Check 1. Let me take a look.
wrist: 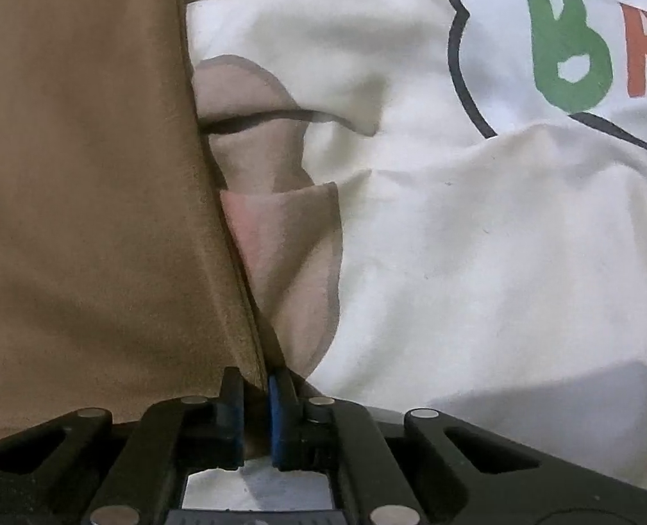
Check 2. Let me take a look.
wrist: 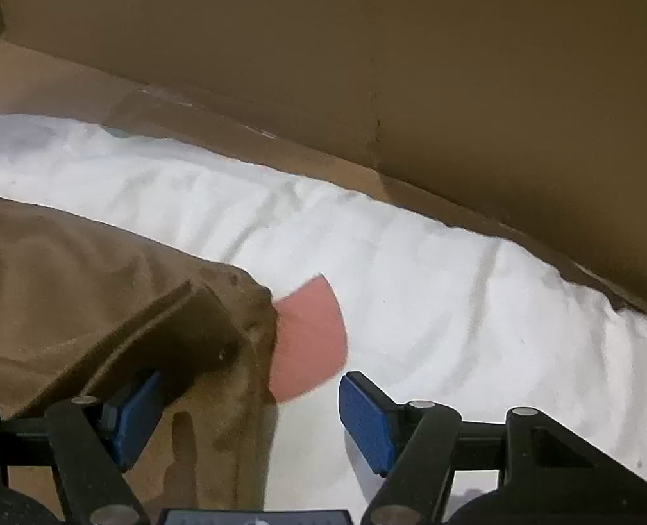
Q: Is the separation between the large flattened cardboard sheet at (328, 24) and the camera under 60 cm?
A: yes
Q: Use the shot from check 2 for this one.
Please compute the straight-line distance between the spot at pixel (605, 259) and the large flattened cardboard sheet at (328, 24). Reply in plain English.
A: About 20.7 cm.
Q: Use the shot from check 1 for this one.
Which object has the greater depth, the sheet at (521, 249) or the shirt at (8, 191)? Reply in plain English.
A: It would be the shirt.
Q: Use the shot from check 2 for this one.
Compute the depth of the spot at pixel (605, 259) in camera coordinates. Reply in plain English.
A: Looks like 24.2 cm.
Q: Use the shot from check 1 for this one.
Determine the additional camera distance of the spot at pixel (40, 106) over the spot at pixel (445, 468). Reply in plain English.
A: It's 12.3 cm farther away.
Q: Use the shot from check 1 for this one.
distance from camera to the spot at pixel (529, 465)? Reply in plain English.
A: Roughly 7.3 cm.
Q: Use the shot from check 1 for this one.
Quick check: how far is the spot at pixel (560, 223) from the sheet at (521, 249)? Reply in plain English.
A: approx 1.5 cm
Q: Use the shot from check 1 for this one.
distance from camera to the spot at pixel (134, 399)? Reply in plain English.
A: Somewhere near 14.9 cm.
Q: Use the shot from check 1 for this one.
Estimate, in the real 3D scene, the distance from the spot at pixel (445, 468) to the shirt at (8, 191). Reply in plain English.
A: The distance is about 21.9 cm.
